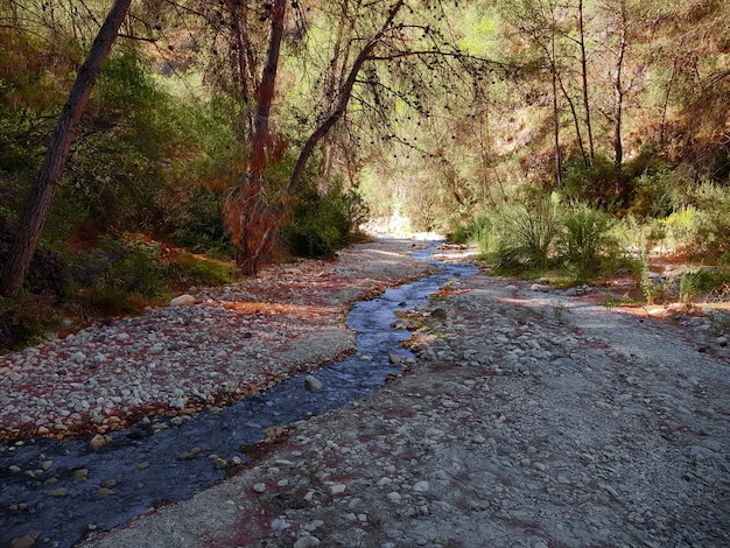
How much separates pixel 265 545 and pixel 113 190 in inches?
315

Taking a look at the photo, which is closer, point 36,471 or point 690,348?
point 36,471

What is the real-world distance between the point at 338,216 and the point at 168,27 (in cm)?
905

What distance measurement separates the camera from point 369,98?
33.5 ft

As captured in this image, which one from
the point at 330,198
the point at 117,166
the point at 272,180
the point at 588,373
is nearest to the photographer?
the point at 588,373

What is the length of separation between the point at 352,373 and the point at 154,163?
21.9 feet

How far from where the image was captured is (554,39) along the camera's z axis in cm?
1686

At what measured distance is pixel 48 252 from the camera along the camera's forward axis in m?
6.41

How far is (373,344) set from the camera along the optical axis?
6578 mm

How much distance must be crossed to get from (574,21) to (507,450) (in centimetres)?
1887

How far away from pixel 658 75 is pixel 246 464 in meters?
17.3

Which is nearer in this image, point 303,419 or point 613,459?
point 613,459

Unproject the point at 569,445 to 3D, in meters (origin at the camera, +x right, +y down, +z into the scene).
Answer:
(1.62, 1.36, 3.65)

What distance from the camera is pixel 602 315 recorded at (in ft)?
24.1

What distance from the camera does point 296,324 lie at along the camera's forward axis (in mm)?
7148

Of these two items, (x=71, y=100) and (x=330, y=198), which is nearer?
(x=71, y=100)

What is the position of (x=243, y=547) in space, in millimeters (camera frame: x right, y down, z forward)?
(-681, 1528, 2578)

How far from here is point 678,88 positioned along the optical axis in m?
13.9

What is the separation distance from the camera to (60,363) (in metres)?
4.95

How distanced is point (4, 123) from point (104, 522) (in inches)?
258

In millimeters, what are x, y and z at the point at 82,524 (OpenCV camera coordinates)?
(-1725, 1526, 2814)

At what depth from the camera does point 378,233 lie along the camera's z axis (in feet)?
95.3

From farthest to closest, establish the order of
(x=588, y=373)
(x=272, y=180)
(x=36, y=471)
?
1. (x=272, y=180)
2. (x=588, y=373)
3. (x=36, y=471)
